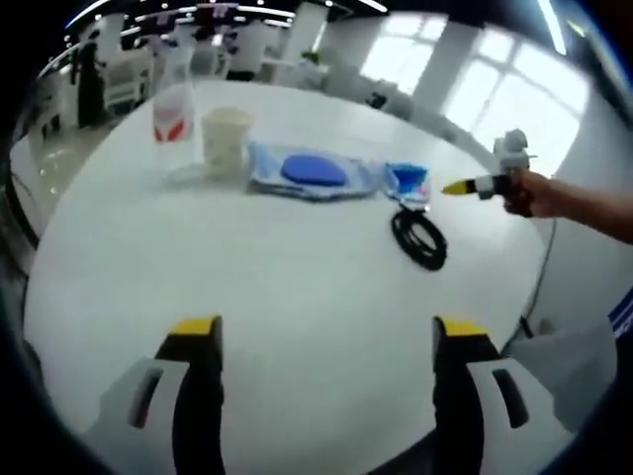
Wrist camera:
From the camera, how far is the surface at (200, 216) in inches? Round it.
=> The depth is 8 inches.
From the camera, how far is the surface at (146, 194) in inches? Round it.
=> The depth is 8 inches.
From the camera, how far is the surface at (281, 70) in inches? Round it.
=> The depth is 85 inches.
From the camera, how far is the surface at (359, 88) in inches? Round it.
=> The depth is 88 inches.
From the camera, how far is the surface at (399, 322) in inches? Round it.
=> The depth is 8 inches.
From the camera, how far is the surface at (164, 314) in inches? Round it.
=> The depth is 5 inches.
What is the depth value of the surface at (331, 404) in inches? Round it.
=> The depth is 5 inches.
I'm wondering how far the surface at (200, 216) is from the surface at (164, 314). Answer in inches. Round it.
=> Looks like 5 inches.
